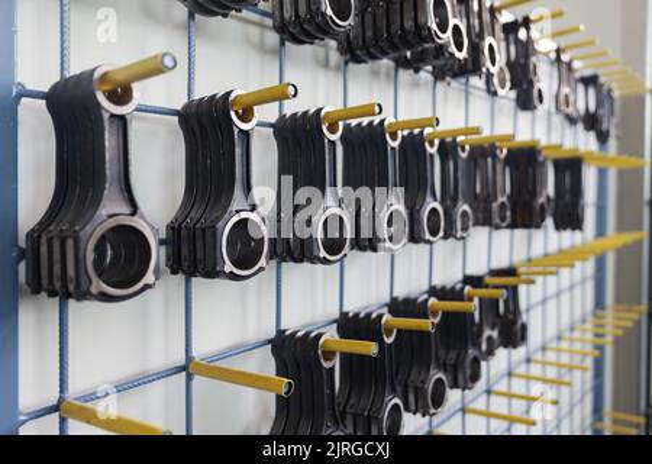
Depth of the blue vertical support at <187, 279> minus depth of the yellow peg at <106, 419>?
approximately 17.1 cm
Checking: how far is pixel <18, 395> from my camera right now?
approximately 88.8 cm
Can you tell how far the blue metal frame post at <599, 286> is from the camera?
approximately 245.2 cm
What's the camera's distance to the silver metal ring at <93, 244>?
approximately 84.0 cm
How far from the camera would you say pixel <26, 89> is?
approximately 88.3 cm
